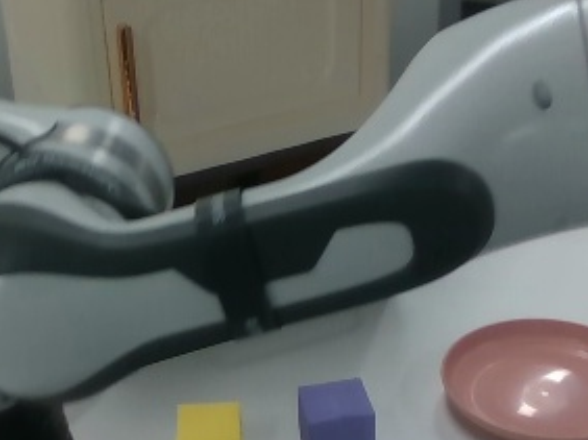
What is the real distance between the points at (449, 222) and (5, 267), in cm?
19.4
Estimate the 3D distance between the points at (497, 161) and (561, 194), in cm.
3.7
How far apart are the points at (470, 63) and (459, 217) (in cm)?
7.2
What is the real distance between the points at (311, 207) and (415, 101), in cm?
7.1
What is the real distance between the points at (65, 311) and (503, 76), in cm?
21.7
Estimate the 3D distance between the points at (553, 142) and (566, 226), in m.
0.052
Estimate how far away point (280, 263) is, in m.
0.553
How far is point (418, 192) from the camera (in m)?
0.539
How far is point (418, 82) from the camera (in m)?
0.570
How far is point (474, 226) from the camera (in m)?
0.548
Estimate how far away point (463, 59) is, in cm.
56.6
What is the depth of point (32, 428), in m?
0.739
